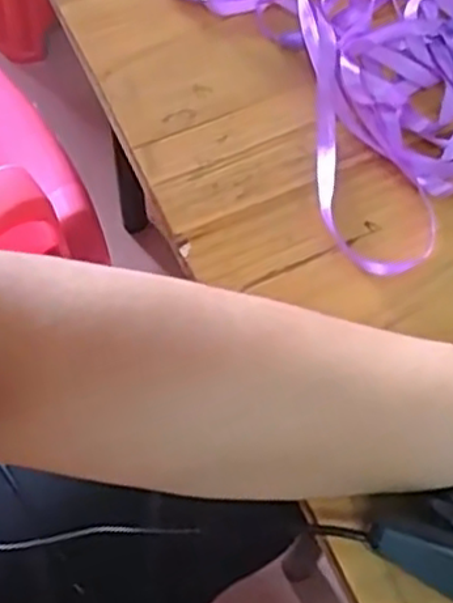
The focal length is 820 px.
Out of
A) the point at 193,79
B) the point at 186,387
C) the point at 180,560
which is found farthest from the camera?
the point at 180,560

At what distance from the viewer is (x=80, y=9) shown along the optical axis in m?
0.470

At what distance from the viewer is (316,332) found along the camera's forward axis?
0.309 metres

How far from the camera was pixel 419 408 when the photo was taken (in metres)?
0.302

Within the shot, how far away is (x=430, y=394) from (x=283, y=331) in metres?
0.056

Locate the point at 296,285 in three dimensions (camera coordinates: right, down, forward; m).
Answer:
(0.033, -0.008, 0.395)

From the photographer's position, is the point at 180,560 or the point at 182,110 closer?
the point at 182,110

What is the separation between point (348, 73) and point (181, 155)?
0.097 meters

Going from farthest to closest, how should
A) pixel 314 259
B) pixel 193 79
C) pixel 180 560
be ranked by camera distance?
1. pixel 180 560
2. pixel 193 79
3. pixel 314 259

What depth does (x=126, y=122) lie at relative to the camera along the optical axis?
0.438m

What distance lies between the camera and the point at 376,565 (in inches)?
13.45

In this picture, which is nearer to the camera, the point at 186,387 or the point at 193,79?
the point at 186,387

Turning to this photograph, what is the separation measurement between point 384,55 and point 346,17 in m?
0.047

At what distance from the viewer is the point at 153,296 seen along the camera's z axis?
1.021 feet

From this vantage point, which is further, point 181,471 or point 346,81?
point 346,81

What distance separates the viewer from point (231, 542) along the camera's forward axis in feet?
1.684

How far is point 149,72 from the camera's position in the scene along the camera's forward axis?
0.453m

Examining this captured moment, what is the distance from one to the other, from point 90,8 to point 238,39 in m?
0.092

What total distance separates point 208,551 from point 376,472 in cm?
22.1

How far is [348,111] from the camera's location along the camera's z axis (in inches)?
17.05

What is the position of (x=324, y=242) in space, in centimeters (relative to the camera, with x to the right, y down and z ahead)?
(4.8, -3.0, 40.3)

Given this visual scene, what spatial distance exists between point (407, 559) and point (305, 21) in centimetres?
28.0

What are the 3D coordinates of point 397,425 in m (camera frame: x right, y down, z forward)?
(0.061, 0.043, 0.305)
